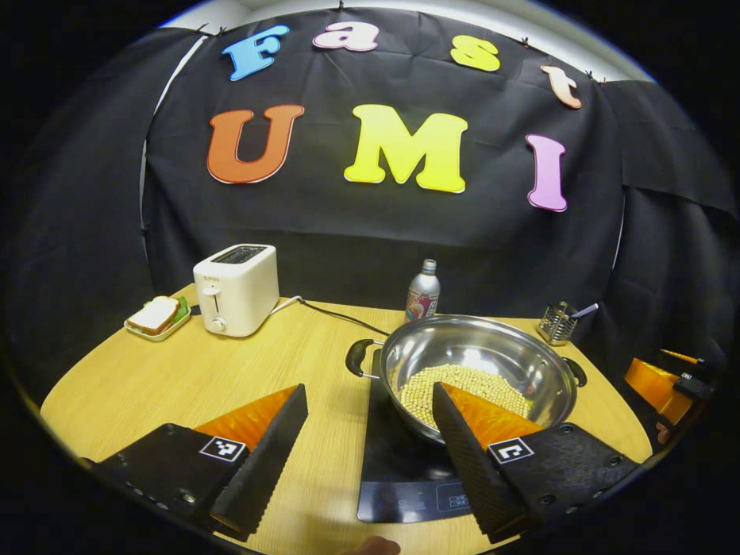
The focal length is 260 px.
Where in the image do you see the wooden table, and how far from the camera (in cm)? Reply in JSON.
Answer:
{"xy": [174, 380], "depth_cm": 29.2}

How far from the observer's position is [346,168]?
0.643 metres

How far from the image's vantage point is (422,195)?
0.665 meters

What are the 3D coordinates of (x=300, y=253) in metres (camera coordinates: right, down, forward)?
(-0.201, -0.079, 0.713)

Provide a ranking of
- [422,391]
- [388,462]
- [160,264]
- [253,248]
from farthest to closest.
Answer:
[160,264] > [253,248] > [422,391] > [388,462]

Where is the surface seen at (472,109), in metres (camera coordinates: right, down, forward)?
(0.300, -0.582, 0.560)

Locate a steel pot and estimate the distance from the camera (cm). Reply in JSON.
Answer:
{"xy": [475, 349], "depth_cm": 35.5}

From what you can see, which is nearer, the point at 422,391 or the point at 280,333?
the point at 422,391

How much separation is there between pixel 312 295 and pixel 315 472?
595 millimetres

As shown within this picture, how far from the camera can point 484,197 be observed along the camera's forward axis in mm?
657

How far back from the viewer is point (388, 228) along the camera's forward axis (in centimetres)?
69.7

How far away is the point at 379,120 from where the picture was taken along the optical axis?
0.586m

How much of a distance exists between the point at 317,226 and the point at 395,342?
493 millimetres

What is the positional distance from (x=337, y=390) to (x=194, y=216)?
727mm

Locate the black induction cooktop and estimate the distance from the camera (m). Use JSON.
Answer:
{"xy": [395, 457], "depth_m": 0.206}

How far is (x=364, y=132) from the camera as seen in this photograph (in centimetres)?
60.2

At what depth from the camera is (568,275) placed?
2.188ft

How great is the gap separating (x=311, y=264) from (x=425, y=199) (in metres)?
0.388

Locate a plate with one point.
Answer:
[157,337]

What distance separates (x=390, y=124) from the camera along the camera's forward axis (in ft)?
1.938

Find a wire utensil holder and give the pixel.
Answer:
(558, 321)

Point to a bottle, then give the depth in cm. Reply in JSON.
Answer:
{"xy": [423, 292], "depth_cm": 46.7}

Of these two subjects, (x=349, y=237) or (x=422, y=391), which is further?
(x=349, y=237)
